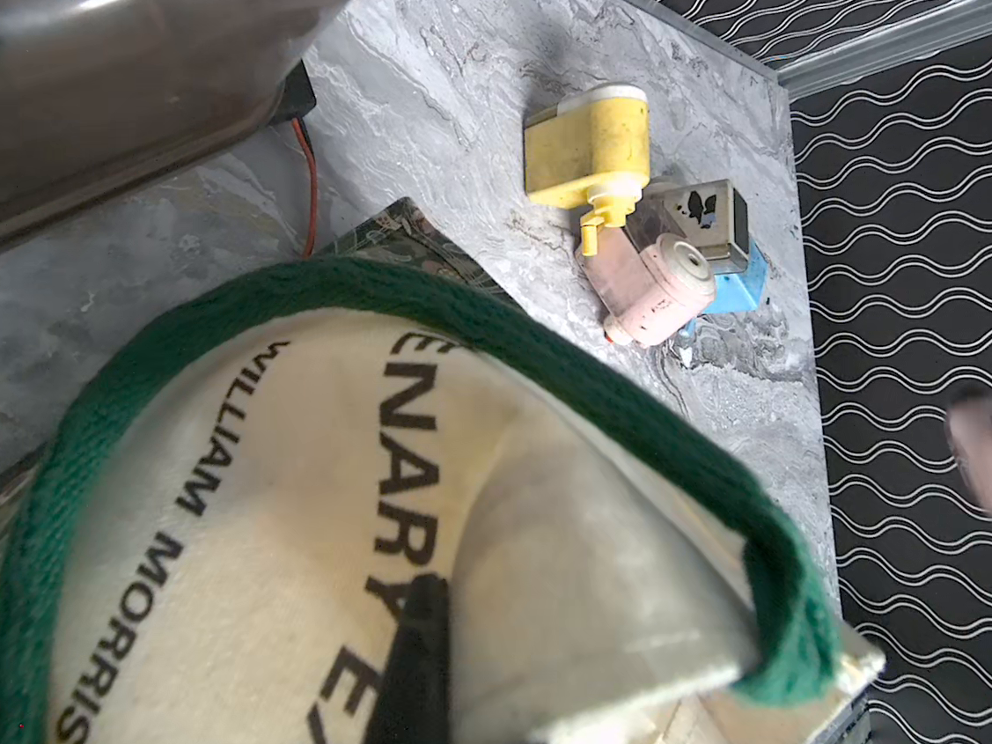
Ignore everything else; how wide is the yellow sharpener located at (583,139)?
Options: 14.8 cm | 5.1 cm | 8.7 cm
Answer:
8.7 cm
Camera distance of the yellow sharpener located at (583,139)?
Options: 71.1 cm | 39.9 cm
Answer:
39.9 cm
